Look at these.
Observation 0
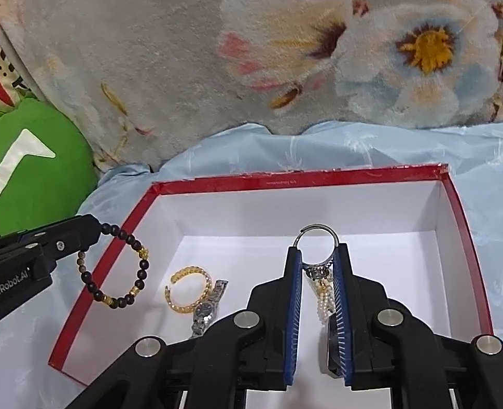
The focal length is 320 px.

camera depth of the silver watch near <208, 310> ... 31.8 centimetres
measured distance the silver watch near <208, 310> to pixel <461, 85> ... 39.9 centimetres
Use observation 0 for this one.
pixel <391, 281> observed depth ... 28.7 centimetres
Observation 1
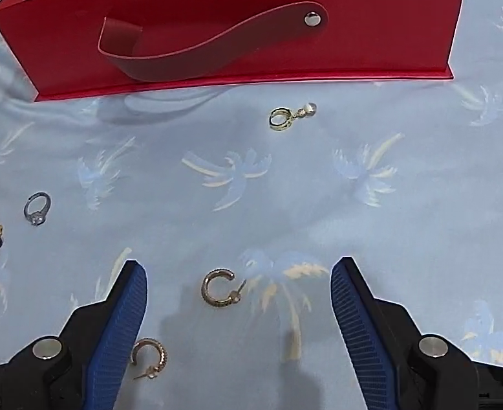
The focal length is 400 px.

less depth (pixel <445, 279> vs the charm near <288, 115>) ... pixel <445, 279>
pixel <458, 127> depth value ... 22.0 centimetres
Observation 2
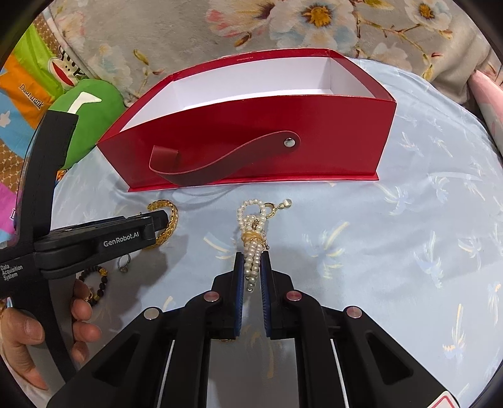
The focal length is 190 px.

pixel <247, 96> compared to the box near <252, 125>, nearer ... the box near <252, 125>
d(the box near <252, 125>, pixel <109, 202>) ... 24.6 centimetres
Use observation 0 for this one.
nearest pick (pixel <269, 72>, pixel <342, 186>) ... pixel <342, 186>
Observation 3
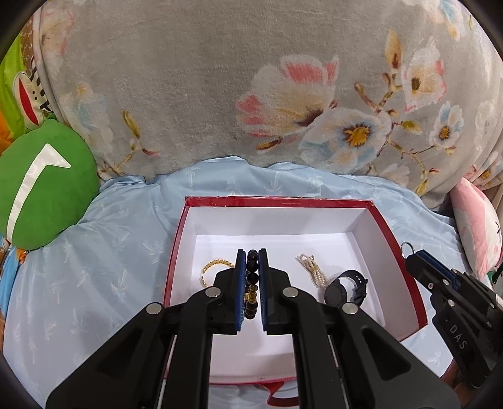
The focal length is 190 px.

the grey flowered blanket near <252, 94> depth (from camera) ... 29.5 centimetres
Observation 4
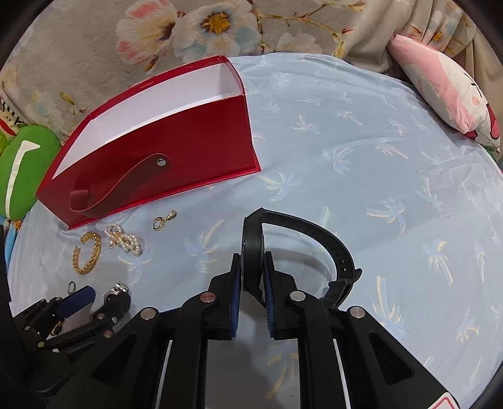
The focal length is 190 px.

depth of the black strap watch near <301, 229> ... 12.8 centimetres
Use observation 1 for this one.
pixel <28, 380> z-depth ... 6.5 centimetres
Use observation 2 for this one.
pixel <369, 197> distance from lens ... 16.8 centimetres
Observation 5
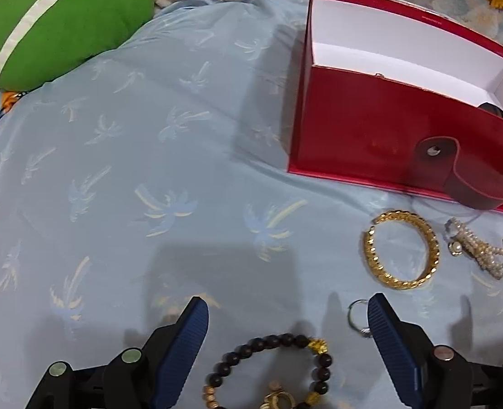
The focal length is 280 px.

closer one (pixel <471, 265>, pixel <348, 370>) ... pixel <348, 370>
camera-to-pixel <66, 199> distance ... 20.6 centimetres
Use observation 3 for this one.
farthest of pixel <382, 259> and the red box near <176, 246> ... pixel <382, 259>
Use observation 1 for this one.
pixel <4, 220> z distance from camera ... 22.9 centimetres
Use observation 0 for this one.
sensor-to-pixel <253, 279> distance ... 34.2 centimetres
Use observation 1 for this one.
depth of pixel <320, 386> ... 15.6 centimetres
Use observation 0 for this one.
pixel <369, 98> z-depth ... 38.1 centimetres
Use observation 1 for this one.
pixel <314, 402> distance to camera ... 15.3 centimetres
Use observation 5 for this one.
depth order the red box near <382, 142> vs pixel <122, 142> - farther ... pixel <122, 142>
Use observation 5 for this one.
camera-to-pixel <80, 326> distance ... 14.8 centimetres
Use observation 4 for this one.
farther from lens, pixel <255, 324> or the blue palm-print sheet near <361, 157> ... the blue palm-print sheet near <361, 157>
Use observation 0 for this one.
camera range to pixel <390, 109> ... 38.1 centimetres
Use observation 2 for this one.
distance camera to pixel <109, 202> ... 24.3 centimetres
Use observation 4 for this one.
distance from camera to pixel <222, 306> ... 6.9 centimetres
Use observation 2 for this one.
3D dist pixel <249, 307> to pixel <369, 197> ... 14.8 centimetres
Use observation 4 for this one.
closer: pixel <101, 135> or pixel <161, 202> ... pixel <161, 202>
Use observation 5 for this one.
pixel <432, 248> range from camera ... 17.0 centimetres
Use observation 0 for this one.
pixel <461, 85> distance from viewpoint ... 31.9 centimetres
